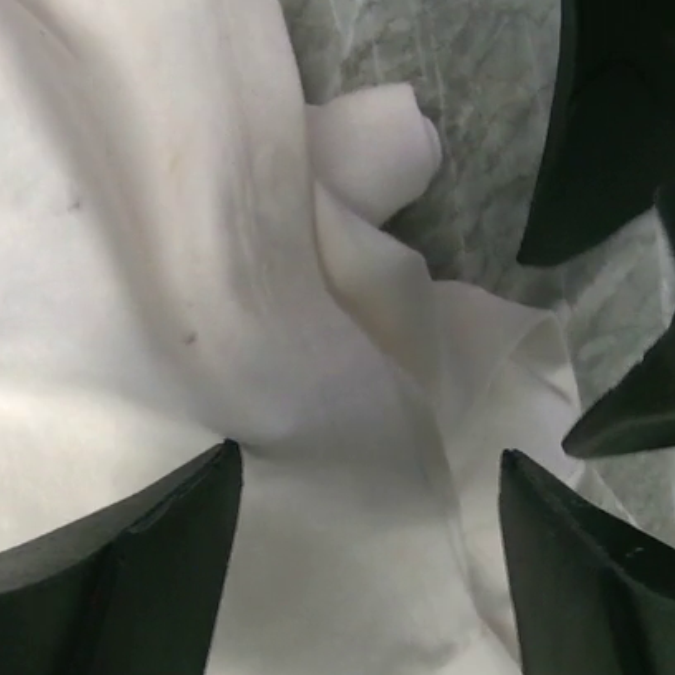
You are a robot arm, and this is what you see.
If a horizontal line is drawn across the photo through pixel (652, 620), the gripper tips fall above it.
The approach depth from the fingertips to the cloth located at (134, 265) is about 1 in.
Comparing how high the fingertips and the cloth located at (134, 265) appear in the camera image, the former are lower.
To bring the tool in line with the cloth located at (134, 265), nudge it left.
